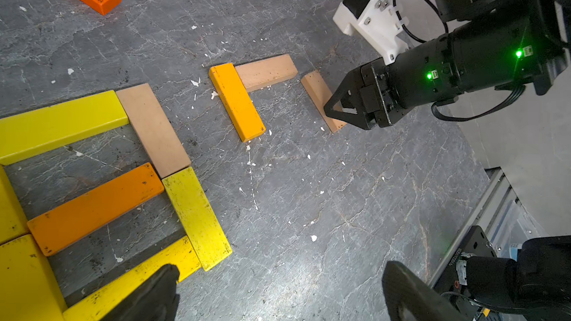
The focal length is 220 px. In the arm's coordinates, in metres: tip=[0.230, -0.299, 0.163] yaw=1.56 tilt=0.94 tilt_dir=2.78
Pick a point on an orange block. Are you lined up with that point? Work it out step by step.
Orange block: pixel (66, 224)
Spot straight below the gripper: (217, 265)
Offset right in the picture ≈ -0.119 m
Offset up in the picture ≈ 0.030 m
Picture right, in the arm's axes = (cos(yaw), sin(yaw)) = (cos(1.56), sin(1.56)) = (0.011, 1.000)
Picture up, in the arm's axes = (-sin(yaw), cos(yaw)) = (-1.000, 0.011)
Move = offset right * picture right + offset up * picture up = -0.119 * (0.011, 1.000) + 0.030 * (-1.000, 0.011) = (-0.031, -0.119) m
Target = tip + move = (0.230, -0.299) + (-0.031, -0.119) = (0.199, -0.418) m
Distance to move = sqrt((-0.031)^2 + (-0.119)^2) = 0.123 m
Lined up (within 0.02 m)? 0.123 >= 0.02, so no
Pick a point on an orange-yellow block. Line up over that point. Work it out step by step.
Orange-yellow block: pixel (226, 80)
Spot straight below the gripper: (217, 265)
Offset right in the picture ≈ -0.014 m (measured in the arm's xy plane; from this camera angle, the point appears right of the landing spot)
Offset up in the picture ≈ 0.187 m
Picture right, in the arm's axes = (cos(yaw), sin(yaw)) = (cos(1.56), sin(1.56)) = (0.011, 1.000)
Picture up, in the arm's axes = (-sin(yaw), cos(yaw)) = (-1.000, 0.011)
Move = offset right * picture right + offset up * picture up = -0.014 * (0.011, 1.000) + 0.187 * (-1.000, 0.011) = (-0.187, -0.012) m
Target = tip + move = (0.230, -0.299) + (-0.187, -0.012) = (0.043, -0.311) m
Distance to move = sqrt((-0.187)^2 + (-0.012)^2) = 0.187 m
Lined up already (within 0.02 m)? 0.187 >= 0.02, so no
